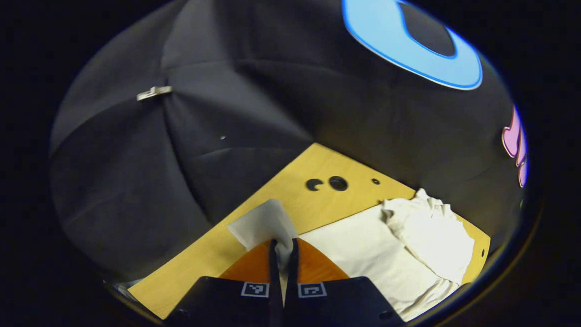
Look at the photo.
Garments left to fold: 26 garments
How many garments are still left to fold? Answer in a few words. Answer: 26 garments
I want to know how far the cream-white garment at (410,244) is from the camera. Give it in millimetres. Answer: Approximately 252mm.
How far into the scene is point (315,184), counting from the camera? Give it in millimetres. Answer: Maybe 410mm.
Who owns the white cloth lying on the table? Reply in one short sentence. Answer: I can't tell from the photo who owns it.
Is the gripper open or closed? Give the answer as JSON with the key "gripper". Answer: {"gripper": "closed"}
Which is nearest the camera out of the wooden table at (206,262) and point (353,72)? Answer: The wooden table at (206,262) is nearer the lens.
Estimate the distance from the camera to point (207,261). Give it in millimetres. Answer: It's 212mm away.
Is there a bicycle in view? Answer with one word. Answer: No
